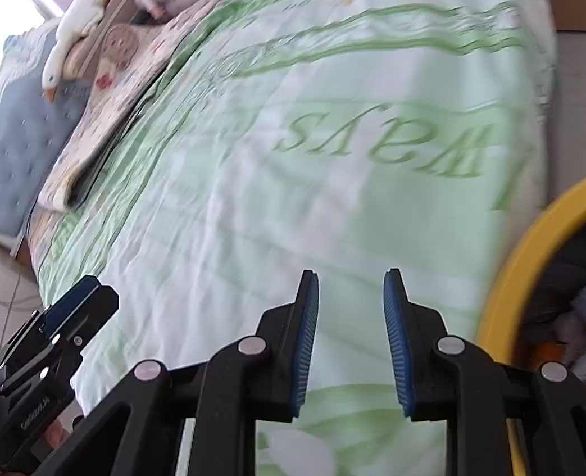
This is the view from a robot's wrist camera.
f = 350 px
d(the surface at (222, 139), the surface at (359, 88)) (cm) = 20.4
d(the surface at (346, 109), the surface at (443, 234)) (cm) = 17.3
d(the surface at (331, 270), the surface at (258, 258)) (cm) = 7.4
